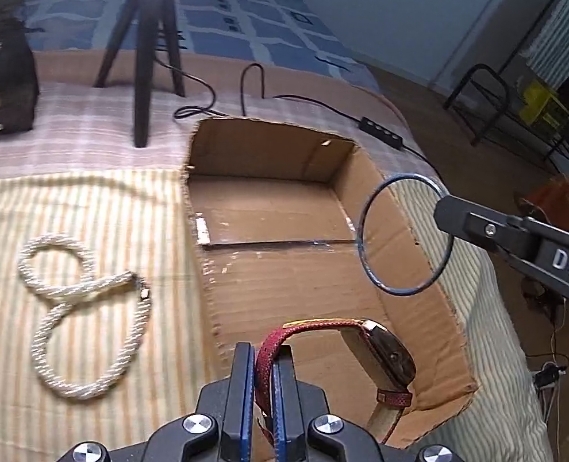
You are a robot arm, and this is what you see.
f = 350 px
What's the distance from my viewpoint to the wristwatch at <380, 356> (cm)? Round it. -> Seen from the camera, the wristwatch at <380, 356> lies at a depth of 12 cm.
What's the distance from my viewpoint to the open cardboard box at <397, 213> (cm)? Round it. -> Seen from the camera, the open cardboard box at <397, 213> lies at a depth of 30 cm.
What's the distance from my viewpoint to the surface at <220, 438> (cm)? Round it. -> Seen from the camera, the surface at <220, 438> lies at a depth of 7 cm.
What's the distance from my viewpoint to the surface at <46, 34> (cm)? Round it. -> Seen from the camera, the surface at <46, 34> lies at a depth of 42 cm.
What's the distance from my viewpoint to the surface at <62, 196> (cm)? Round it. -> Seen from the camera, the surface at <62, 196> lies at a depth of 25 cm.
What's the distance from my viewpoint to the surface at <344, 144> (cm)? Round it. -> Seen from the camera, the surface at <344, 144> lies at a depth of 33 cm.
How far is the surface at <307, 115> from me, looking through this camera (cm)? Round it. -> The surface at <307, 115> appears at a camera distance of 46 cm.
